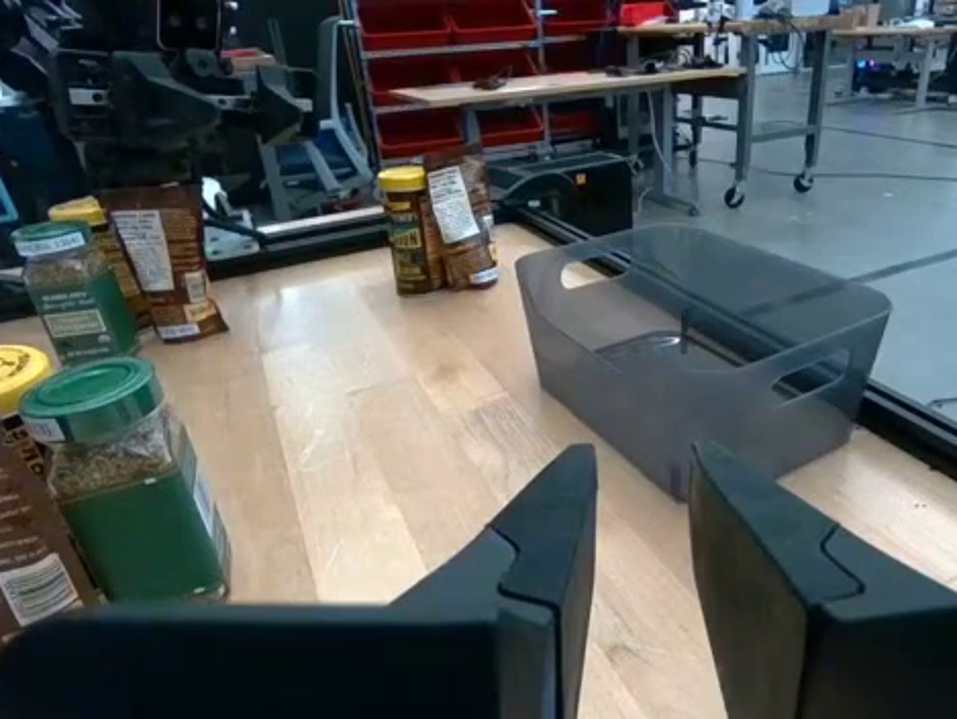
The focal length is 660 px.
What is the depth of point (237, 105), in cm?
49.1
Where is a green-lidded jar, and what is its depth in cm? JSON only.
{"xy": [127, 481], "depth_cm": 24.9}
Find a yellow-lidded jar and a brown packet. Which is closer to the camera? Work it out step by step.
Yellow-lidded jar: at (403, 180), depth ~ 55.9 cm
Brown packet: at (154, 215), depth ~ 49.7 cm
Compare the depths: 49.7 < 55.9
Closer: brown packet
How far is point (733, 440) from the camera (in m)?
0.31
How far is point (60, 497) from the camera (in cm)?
24.2
